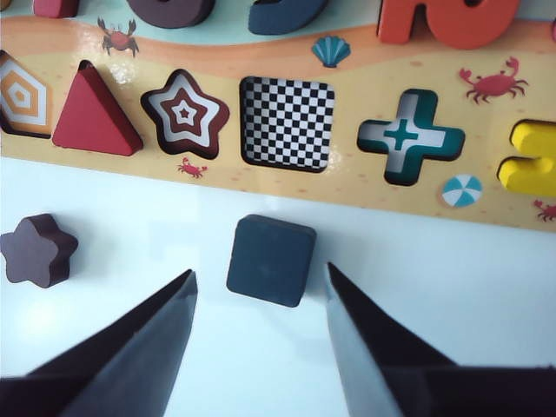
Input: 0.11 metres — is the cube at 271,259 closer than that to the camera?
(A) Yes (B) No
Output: (B) No
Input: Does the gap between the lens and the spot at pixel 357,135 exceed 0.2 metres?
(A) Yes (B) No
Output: (B) No
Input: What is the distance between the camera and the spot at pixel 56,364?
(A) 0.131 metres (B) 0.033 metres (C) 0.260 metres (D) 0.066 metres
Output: (D) 0.066 metres
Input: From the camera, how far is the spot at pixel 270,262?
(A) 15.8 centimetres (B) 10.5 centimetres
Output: (A) 15.8 centimetres
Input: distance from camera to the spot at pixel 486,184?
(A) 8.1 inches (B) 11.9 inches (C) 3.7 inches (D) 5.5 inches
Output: (D) 5.5 inches
